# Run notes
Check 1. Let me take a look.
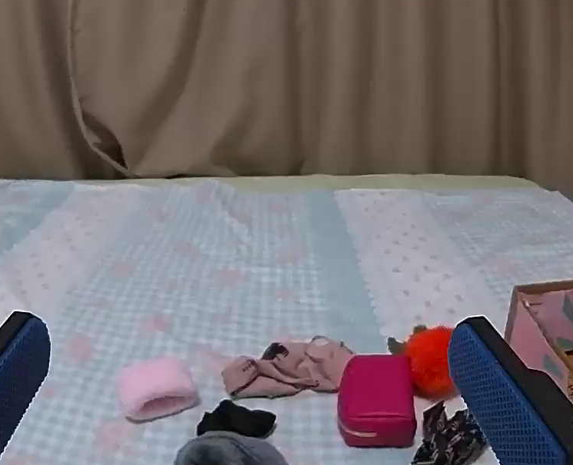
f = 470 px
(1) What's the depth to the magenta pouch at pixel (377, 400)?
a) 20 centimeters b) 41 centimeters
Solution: b
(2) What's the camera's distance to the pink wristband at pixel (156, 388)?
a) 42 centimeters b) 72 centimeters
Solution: a
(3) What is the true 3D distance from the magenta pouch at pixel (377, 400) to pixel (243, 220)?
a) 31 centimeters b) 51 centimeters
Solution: b
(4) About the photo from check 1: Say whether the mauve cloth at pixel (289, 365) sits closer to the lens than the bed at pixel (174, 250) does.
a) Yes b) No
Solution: a
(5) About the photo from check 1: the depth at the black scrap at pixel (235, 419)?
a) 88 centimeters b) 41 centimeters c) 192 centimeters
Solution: b
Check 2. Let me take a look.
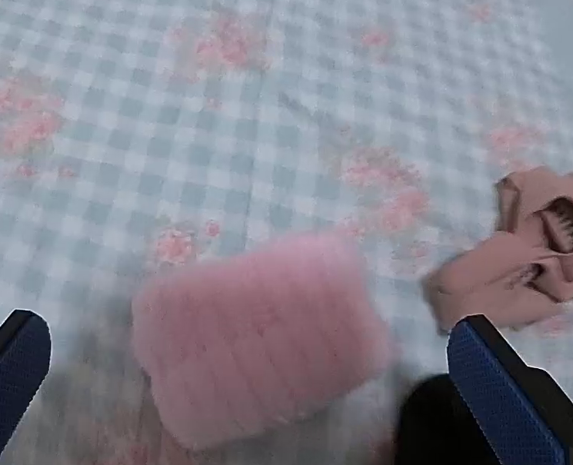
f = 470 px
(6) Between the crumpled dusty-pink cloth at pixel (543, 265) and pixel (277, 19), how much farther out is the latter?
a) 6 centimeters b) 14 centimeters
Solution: a
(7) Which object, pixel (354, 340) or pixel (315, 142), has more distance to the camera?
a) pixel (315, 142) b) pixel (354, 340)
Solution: a
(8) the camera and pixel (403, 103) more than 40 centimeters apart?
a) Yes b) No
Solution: b
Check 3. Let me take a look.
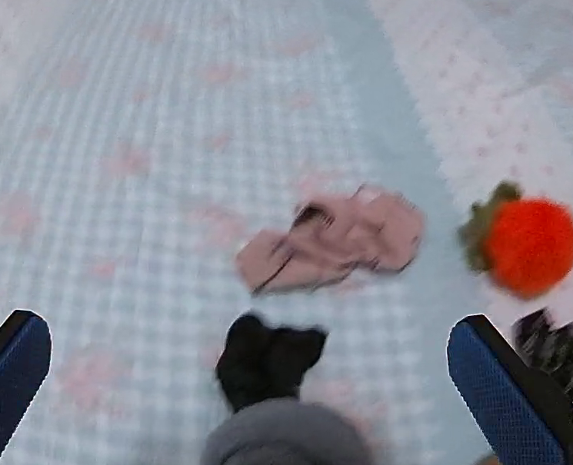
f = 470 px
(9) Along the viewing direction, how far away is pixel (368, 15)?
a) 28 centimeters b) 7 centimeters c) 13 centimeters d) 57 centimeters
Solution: d
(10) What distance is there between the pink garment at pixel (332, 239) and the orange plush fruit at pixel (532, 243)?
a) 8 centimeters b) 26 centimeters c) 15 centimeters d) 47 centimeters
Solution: c
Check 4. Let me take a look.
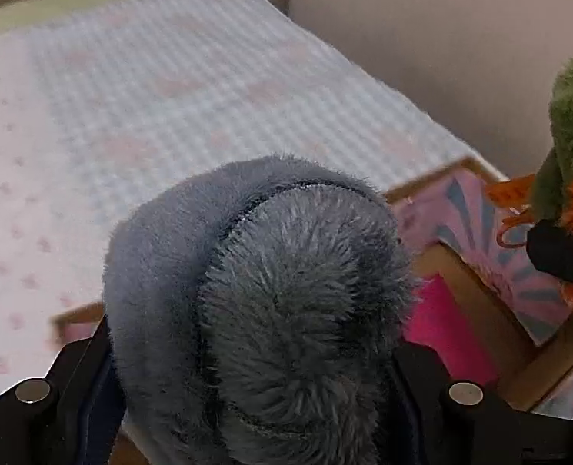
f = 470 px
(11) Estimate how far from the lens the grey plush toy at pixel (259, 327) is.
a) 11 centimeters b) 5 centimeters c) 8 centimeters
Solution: c
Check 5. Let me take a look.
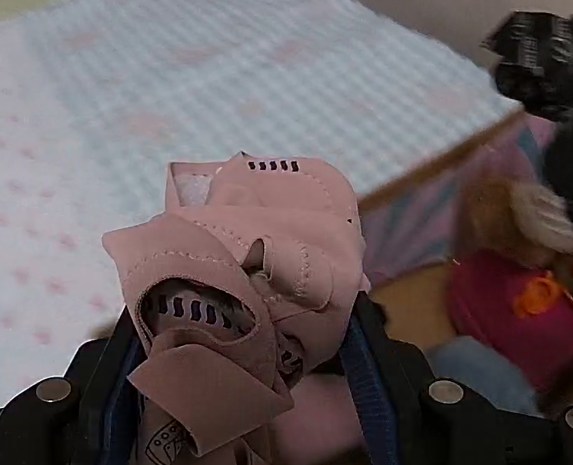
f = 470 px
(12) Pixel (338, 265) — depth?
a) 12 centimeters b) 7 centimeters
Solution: a
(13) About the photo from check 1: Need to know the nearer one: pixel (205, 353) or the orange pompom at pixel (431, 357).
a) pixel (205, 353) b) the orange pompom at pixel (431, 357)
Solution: b
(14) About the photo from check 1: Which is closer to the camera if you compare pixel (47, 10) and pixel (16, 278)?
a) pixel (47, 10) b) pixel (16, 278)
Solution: b
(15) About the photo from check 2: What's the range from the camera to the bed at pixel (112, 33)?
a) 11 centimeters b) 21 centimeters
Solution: b
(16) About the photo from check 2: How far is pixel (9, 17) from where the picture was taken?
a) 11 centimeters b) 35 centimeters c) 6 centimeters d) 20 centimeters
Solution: d
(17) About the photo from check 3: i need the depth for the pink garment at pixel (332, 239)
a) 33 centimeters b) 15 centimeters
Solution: a
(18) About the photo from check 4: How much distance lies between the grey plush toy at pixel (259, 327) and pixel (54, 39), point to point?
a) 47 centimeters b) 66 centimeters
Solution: b
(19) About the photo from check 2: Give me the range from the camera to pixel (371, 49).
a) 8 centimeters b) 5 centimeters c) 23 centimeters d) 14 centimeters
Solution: c
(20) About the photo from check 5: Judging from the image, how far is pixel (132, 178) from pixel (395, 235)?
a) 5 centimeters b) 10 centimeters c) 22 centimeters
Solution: c
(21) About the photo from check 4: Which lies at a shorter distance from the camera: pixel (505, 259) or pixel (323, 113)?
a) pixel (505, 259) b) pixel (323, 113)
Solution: a
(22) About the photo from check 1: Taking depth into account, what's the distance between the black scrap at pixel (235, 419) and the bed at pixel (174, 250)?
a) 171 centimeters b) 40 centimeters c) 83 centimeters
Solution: b
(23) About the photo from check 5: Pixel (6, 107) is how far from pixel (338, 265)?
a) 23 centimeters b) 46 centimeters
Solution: b
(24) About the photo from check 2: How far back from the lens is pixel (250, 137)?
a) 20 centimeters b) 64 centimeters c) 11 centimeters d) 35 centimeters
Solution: a
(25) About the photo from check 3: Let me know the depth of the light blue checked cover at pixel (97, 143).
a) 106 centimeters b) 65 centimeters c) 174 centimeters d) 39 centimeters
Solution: d
